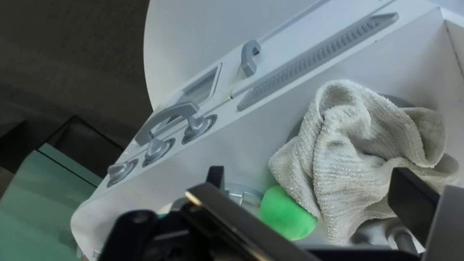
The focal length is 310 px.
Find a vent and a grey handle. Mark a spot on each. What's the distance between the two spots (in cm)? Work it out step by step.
Vent: at (365, 27), depth ≈ 29.6 cm
Grey handle: at (184, 110), depth ≈ 44.6 cm
Difference in the image plane ≈ 21.7 cm
Depth difference = 44.6 - 29.6 = 15.0 cm
Distance = √(difference in the image plane² + depth difference²) = √(21.7² + 15.0²) = 26.4 cm
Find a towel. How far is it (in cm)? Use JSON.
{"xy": [363, 137], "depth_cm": 28.4}
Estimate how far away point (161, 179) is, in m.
0.373
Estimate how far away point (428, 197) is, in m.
0.130
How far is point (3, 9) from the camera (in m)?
1.483
